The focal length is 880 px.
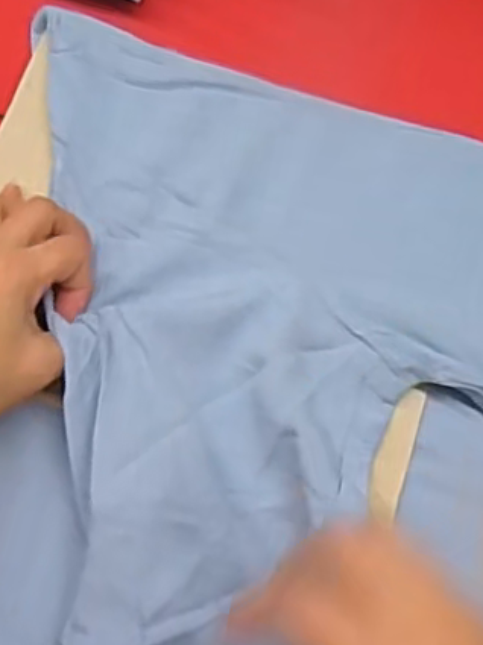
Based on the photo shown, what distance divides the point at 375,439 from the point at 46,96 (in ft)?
0.81

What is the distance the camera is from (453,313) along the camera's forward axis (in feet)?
1.44

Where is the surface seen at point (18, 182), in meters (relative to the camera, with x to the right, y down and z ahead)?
(-0.119, -0.075, 0.459)

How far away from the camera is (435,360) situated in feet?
1.39

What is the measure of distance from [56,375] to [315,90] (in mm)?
214

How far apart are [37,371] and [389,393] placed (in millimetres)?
167

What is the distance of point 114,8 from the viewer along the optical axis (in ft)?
1.58

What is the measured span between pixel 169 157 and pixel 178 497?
0.17 metres

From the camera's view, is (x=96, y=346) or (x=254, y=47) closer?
(x=96, y=346)

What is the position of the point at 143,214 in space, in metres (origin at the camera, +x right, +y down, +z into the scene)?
(-0.050, -0.055, 0.446)

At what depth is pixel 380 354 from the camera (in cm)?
43.1

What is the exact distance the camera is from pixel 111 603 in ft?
1.27

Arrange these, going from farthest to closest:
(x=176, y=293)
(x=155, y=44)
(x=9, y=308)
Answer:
(x=155, y=44) → (x=176, y=293) → (x=9, y=308)

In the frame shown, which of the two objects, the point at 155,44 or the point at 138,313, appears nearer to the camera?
the point at 138,313

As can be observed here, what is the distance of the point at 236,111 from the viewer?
0.47 m

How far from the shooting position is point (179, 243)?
44.1 cm

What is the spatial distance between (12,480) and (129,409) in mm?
68

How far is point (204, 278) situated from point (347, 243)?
75mm

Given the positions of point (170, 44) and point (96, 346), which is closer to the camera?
point (96, 346)

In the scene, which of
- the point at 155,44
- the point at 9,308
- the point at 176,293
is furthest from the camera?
the point at 155,44

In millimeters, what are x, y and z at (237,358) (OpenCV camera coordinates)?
(-2, 17, 426)

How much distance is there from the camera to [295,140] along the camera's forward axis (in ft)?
1.51

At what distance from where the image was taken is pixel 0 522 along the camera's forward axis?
413 mm
